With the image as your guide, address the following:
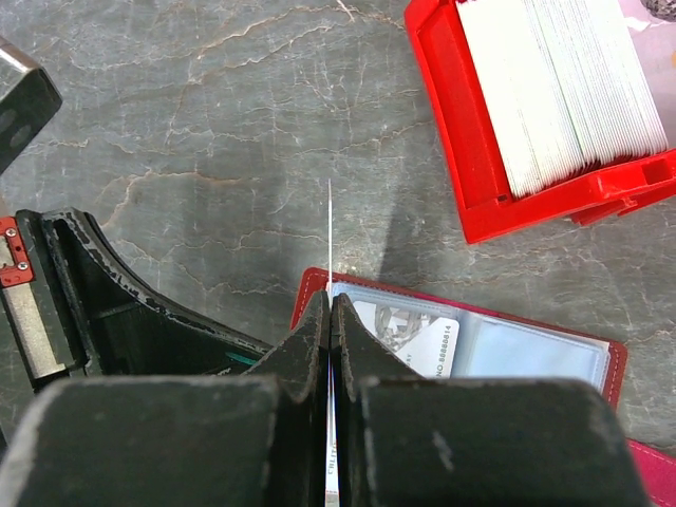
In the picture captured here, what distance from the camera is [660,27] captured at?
19.2 centimetres

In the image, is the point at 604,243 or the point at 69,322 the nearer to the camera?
the point at 69,322

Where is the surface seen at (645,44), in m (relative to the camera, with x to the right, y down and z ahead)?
(0.145, -0.099, 0.193)

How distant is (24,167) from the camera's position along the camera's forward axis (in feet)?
0.979

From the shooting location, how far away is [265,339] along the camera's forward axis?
0.238 metres

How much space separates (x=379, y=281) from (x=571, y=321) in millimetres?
96

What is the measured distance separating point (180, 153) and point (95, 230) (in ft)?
0.432

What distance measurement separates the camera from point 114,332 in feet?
0.492

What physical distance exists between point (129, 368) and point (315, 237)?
0.385 feet

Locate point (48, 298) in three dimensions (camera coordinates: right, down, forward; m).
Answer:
(-0.088, 0.013, 0.125)

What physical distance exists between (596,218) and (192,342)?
169mm

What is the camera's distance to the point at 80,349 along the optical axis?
0.134 m

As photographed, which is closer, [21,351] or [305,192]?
[21,351]

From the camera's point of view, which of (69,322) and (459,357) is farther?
(459,357)

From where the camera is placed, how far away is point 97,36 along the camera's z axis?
0.291m

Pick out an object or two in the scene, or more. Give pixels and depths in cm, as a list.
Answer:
- wallet (528, 354): 19.6 cm

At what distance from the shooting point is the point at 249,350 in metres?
0.176

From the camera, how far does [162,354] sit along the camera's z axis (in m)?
0.159
